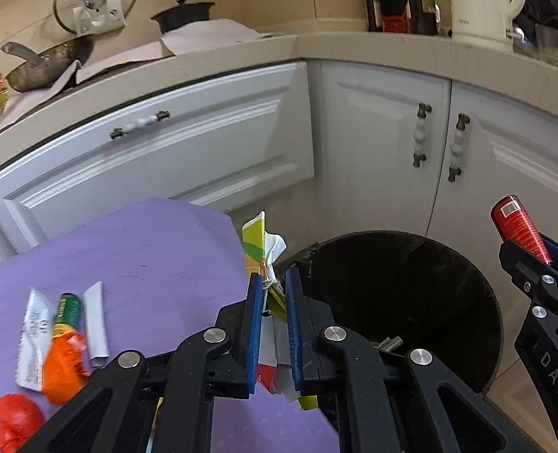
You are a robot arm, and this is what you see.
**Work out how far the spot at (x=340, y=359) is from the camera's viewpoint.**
7.0 centimeters.

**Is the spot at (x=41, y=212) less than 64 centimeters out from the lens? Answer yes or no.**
Yes.

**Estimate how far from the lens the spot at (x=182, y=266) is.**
24.5 centimeters.

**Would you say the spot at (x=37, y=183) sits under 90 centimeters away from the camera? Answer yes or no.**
Yes.

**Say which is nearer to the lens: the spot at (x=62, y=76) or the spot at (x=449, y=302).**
The spot at (x=449, y=302).

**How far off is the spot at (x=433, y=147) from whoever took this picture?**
42.0 centimeters.

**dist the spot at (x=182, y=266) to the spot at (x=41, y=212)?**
43.4 centimeters.

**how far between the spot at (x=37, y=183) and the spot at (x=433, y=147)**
74.8 centimeters.

